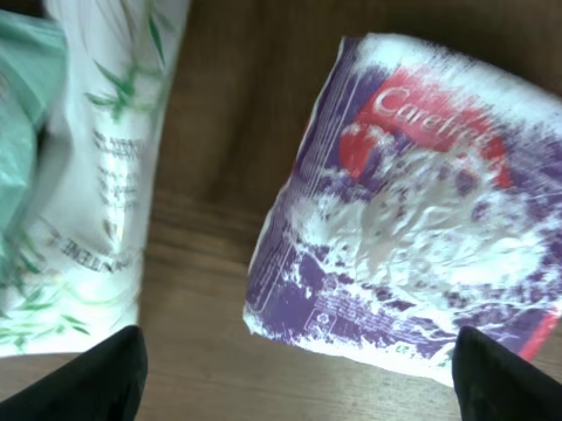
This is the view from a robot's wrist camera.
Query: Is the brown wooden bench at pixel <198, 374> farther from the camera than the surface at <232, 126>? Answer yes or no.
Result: Yes
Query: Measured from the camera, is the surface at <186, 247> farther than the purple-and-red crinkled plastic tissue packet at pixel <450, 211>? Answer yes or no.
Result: Yes
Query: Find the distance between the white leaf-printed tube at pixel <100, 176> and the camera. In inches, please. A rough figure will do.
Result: Approximately 5 inches.
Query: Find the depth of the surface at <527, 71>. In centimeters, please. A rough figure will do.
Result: Roughly 17 centimeters from the viewpoint.
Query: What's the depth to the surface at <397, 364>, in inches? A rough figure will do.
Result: It's roughly 6 inches from the lens.
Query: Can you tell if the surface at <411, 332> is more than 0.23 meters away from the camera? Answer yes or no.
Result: No
